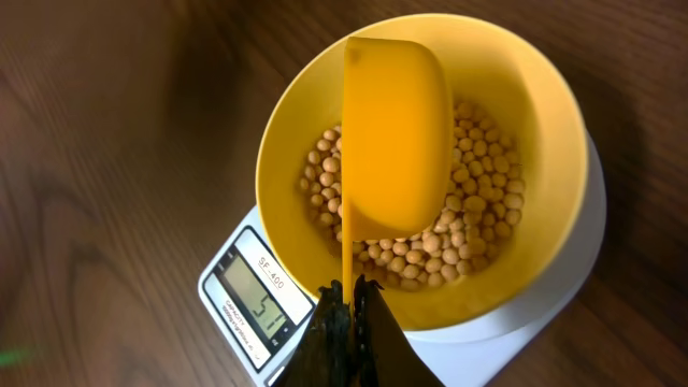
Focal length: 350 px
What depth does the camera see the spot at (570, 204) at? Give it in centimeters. 10.4 centimeters
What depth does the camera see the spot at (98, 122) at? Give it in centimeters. 33.1 centimeters
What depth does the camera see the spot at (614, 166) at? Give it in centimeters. 17.4 centimeters
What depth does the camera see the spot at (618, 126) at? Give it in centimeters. 17.7 centimeters
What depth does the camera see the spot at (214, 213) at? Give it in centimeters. 25.6 centimeters
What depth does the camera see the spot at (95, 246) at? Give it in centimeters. 29.3 centimeters
